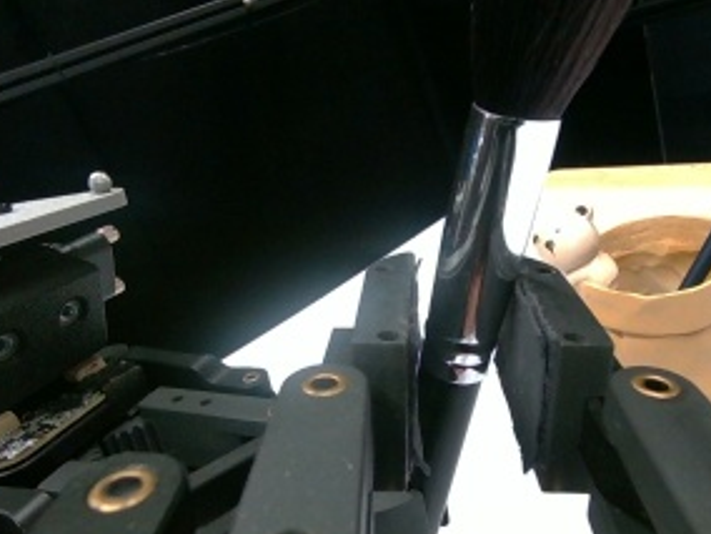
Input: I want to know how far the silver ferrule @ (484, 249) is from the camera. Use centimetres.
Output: 8.3 centimetres
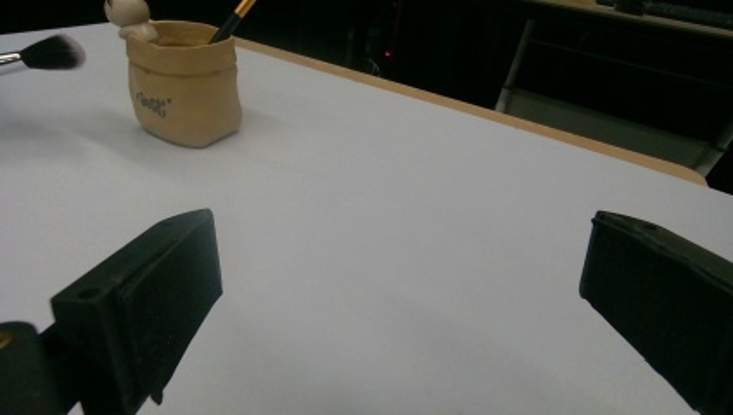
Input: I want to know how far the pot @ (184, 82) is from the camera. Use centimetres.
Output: 26.4 centimetres
